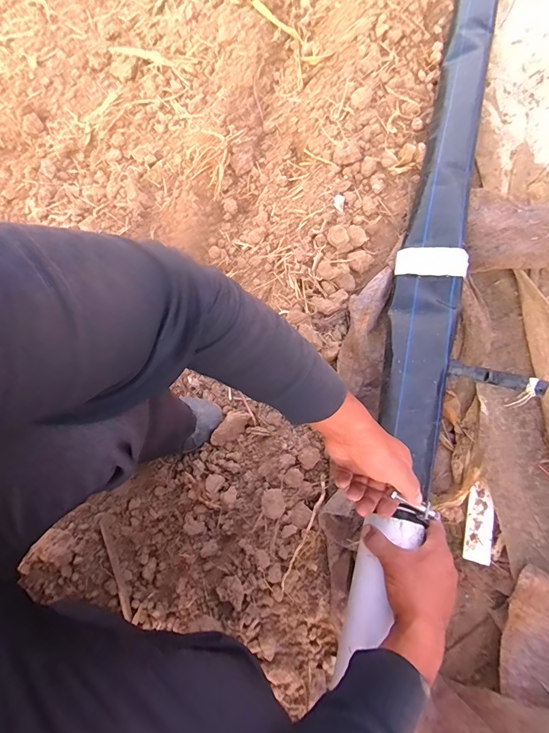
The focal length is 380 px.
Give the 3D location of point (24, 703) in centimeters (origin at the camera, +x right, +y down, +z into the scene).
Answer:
(-22.3, 30.1, 34.2)

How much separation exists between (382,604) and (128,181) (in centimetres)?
96.6

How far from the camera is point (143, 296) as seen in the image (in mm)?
246

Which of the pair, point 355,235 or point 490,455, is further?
point 355,235

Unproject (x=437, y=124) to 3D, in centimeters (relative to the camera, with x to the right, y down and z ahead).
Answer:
(35.0, -51.9, 82.2)

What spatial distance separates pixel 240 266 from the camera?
33.13 inches

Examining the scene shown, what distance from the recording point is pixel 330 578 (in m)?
0.584

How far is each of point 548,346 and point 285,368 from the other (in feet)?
1.863

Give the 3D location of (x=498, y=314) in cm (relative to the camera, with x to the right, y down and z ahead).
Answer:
(42.7, -9.9, 72.7)

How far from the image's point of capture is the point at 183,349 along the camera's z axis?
0.939 ft

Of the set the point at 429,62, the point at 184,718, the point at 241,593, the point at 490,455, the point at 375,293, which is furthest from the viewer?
the point at 429,62

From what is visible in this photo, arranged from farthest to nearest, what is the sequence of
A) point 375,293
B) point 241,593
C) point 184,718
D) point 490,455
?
point 375,293
point 490,455
point 241,593
point 184,718

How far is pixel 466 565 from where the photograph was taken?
0.608 meters

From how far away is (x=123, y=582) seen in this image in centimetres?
65.9

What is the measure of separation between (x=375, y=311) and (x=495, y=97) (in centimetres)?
67.6

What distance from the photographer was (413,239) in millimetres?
701

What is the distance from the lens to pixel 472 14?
97.8 centimetres

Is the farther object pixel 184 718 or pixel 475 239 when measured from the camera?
pixel 475 239

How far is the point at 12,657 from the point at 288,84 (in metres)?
1.245

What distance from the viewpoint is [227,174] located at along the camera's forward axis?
91.8 cm

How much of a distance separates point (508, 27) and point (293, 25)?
577 mm

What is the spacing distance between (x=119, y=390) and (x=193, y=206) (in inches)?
28.60
